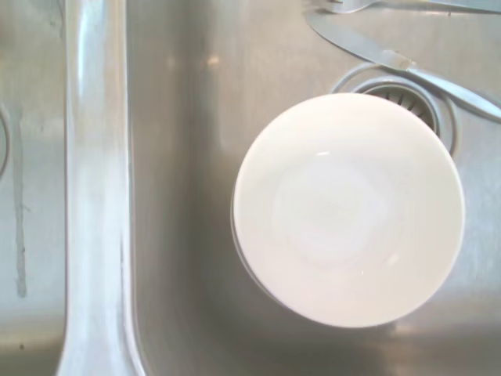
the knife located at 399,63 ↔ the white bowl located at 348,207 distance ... 15.7 centimeters.
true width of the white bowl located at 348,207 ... 15.2 centimeters.
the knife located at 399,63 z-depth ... 41.6 centimeters.
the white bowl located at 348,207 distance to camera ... 33.9 centimeters.
